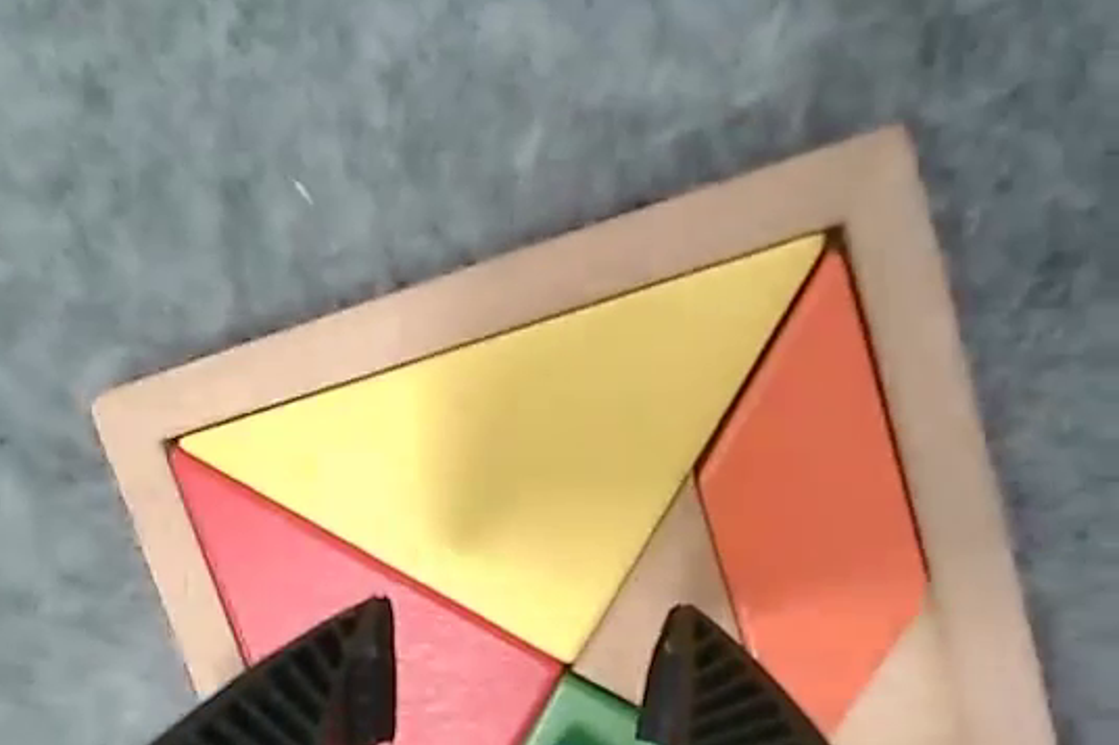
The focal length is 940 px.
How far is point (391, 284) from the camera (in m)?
0.14
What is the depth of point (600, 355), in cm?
12.9
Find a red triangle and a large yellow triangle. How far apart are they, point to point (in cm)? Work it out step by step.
Red triangle: at (472, 685), depth ≈ 14.2 cm
Large yellow triangle: at (508, 466), depth ≈ 13.4 cm
Difference in the image plane ≈ 3.3 cm
Depth difference = 14.2 - 13.4 = 0.8 cm
Distance = √(difference in the image plane² + depth difference²) = √(3.3² + 0.8²) = 3.4 cm
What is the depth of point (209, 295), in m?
0.15
